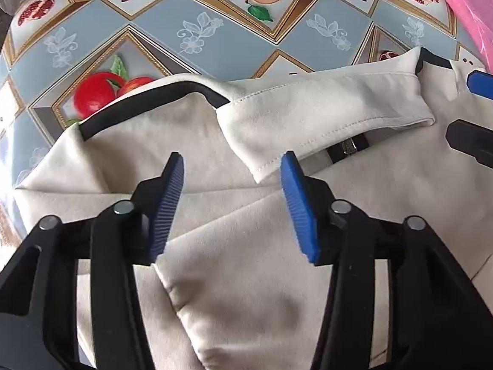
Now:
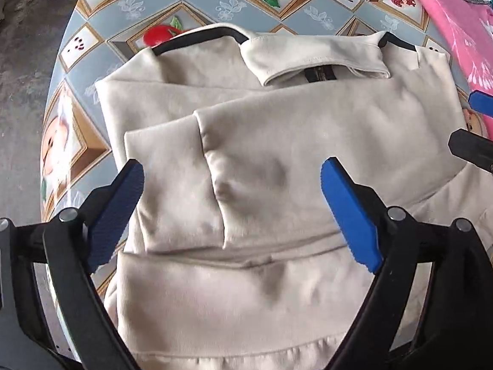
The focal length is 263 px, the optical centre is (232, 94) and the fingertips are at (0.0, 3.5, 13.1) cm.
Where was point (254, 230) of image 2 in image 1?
out of view
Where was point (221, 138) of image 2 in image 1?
[198, 282]
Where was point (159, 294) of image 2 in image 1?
out of view
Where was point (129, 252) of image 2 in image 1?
out of view
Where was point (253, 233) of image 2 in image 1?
out of view
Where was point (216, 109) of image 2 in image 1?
[185, 248]
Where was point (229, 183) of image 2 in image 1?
[219, 347]
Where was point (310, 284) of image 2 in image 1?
out of view
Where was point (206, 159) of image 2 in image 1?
[180, 320]
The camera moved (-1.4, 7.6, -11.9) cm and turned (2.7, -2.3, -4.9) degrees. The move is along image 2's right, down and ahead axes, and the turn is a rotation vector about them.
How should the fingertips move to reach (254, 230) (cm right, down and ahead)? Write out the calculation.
In image 1: out of view, so can't triangulate
Estimated depth: about 18.9 cm
Right of the camera: about 1.8 cm
Down from the camera: about 10.8 cm
Offset = (right, down, depth) - fingertips = (1.8, 10.8, 18.9) - (0.0, 3.5, 13.1) = (1.8, 7.3, 5.8) cm
Between the fingers? no
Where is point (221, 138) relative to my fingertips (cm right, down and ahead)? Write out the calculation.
In image 1: (198, 282)
Lens distortion: too large to triangulate
Estimated depth: about 23.5 cm
Right of the camera = (x - centre x) * depth / focal length = (221 - 232) * 23.5 / 263 = -1.0 cm
Down from the camera = (y - centre y) * depth / focal length = (138 - 94) * 23.5 / 263 = 3.9 cm
Offset = (right, down, depth) - fingertips = (-1.0, 3.9, 23.5) - (0.0, 3.5, 13.1) = (-1.0, 0.4, 10.4) cm
Between the fingers? no
